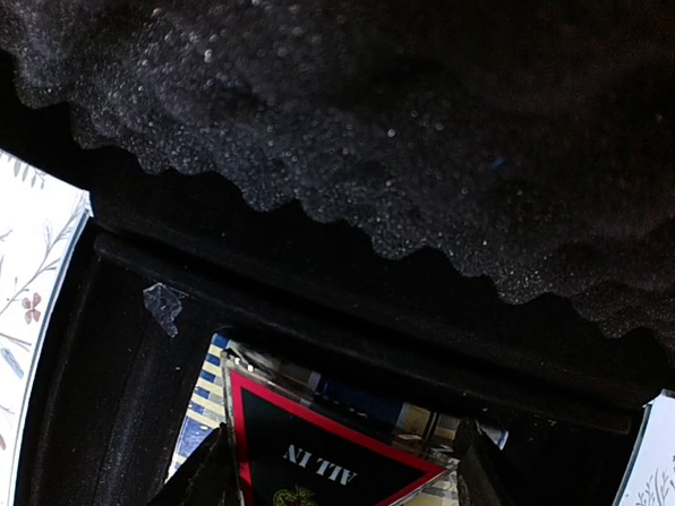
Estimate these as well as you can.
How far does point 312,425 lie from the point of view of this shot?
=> 3.4 inches.
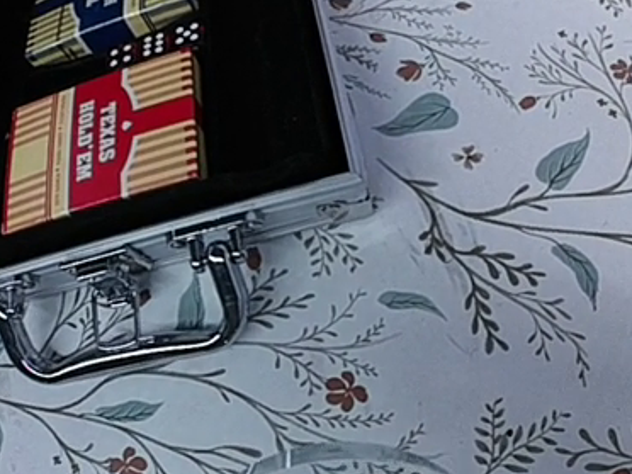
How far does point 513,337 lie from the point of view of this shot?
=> 7.6 inches.
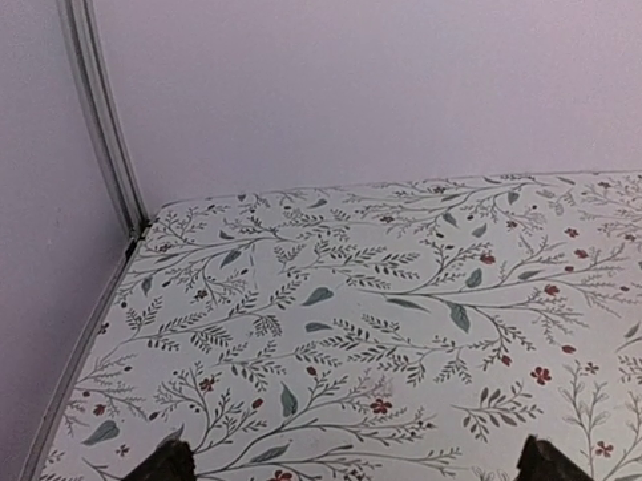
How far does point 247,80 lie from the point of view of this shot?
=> 20.0 inches.
